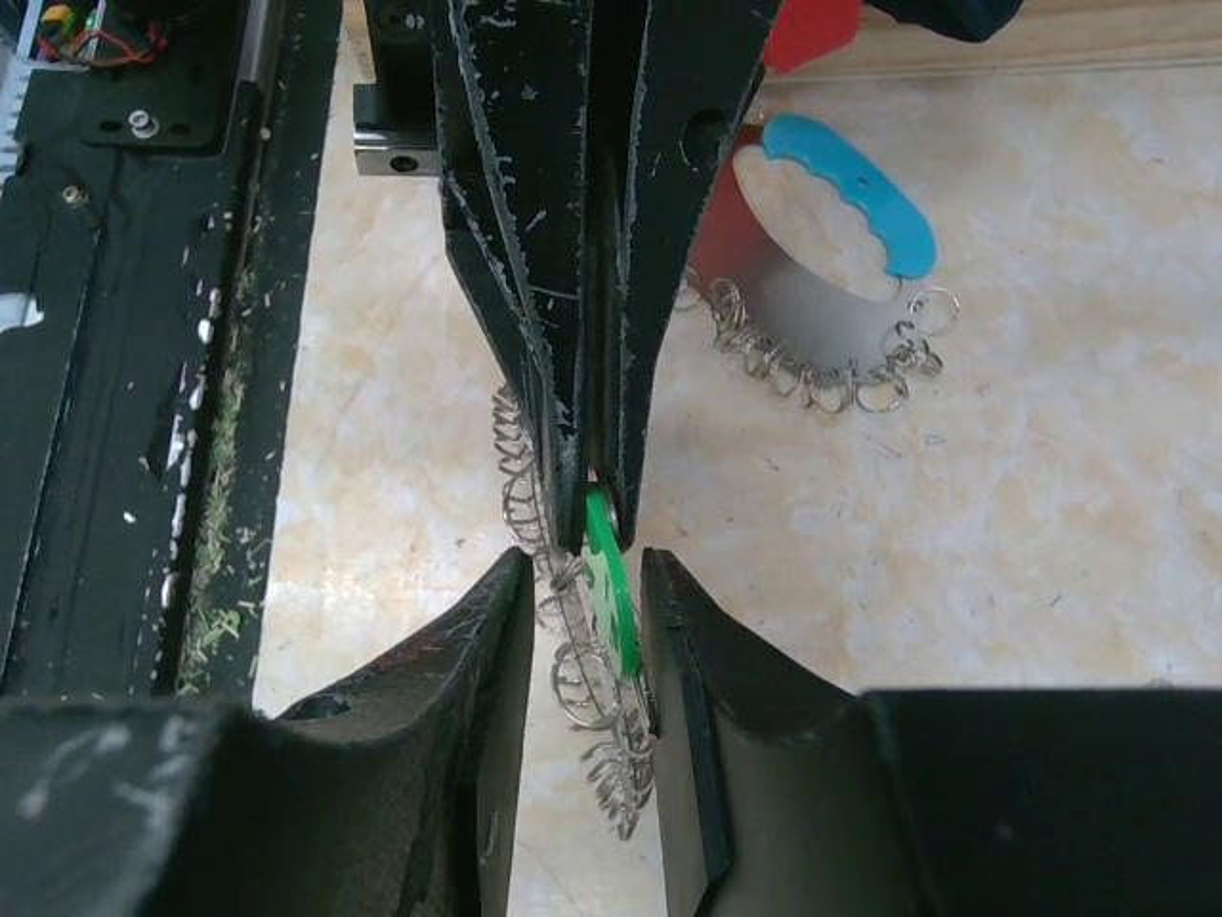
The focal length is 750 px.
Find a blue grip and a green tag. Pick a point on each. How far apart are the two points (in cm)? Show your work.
Blue grip: at (795, 138), depth ≈ 39.8 cm
Green tag: at (604, 568), depth ≈ 13.5 cm
Offset in the image plane ≈ 21.7 cm
Depth offset = 39.8 − 13.5 = 26.3 cm
Distance = √(offset in the image plane² + depth offset²) = √(21.7² + 26.3²) = 34.1 cm
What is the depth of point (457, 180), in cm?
14.7
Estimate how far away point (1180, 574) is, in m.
0.347
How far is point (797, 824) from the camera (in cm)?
5.0
